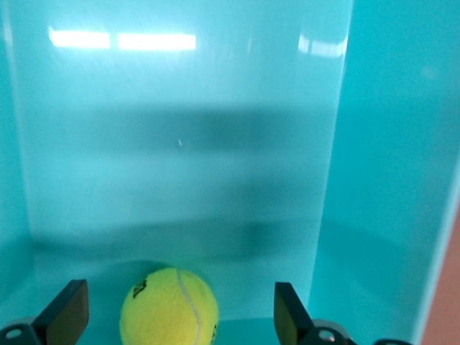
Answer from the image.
TCP line-up move for the ball (mm) ... left by 10, down by 32
forward fingertip travel left to the ball (mm) ... 27
